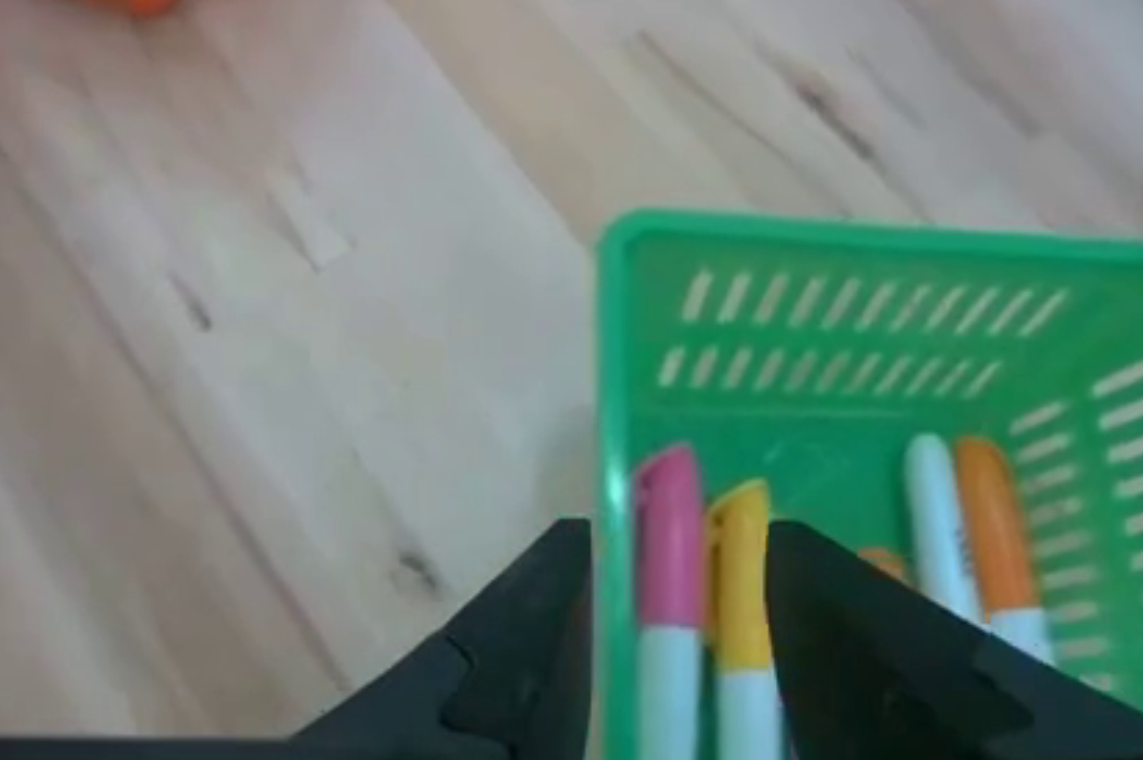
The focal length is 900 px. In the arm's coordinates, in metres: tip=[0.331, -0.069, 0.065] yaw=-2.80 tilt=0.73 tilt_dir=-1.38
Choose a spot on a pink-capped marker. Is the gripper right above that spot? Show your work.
Pink-capped marker: at (667, 484)
Where the gripper would land: (595, 623)
Offset right in the picture ≈ 0.010 m
Offset up in the picture ≈ 0.023 m
Picture right, in the arm's axes = (cos(yaw), sin(yaw)) = (cos(-2.80), sin(-2.80)) = (-0.942, -0.335)
Picture up, in the arm's axes = (-sin(yaw), cos(yaw)) = (0.335, -0.942)
Move = offset right × picture right + offset up × picture up = 0.010 × (-0.942, -0.335) + 0.023 × (0.335, -0.942) = (-0.002, -0.025) m
Goal = tip + move = (0.331, -0.069) + (-0.002, -0.025) = (0.329, -0.094) m
Length of the move = √((-0.002)² + (-0.025)²) = 0.025 m
Lined up (within 0.02 m)? 0.025 ≥ 0.02, so no
